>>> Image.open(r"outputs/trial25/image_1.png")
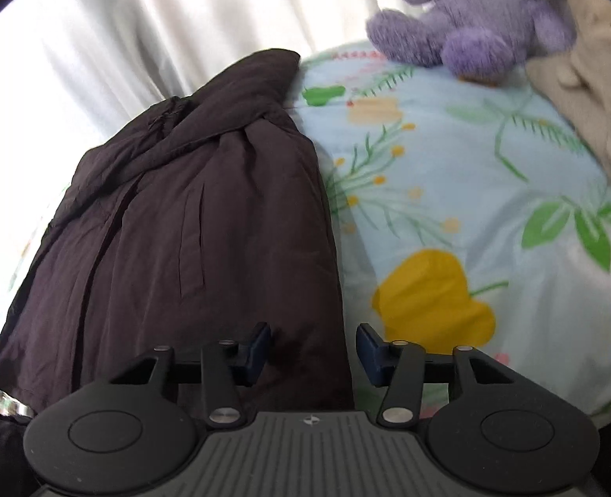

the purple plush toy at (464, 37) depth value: 26.5 cm
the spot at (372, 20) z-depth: 32.8 cm
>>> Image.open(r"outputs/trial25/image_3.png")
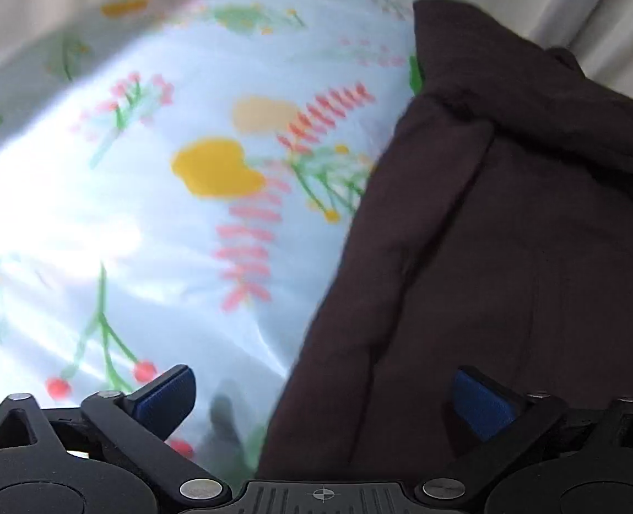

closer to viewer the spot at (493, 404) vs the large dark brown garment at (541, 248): the spot at (493, 404)
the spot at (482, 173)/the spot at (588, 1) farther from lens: the spot at (588, 1)
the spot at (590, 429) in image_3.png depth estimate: 7.5 cm
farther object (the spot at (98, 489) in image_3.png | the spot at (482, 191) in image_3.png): the spot at (482, 191) in image_3.png
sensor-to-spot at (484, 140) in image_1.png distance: 21.7 cm
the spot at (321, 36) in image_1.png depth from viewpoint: 52.5 cm
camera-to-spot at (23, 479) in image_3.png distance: 5.2 cm
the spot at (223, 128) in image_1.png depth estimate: 31.4 cm
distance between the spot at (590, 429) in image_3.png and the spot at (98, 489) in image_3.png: 10.4 cm
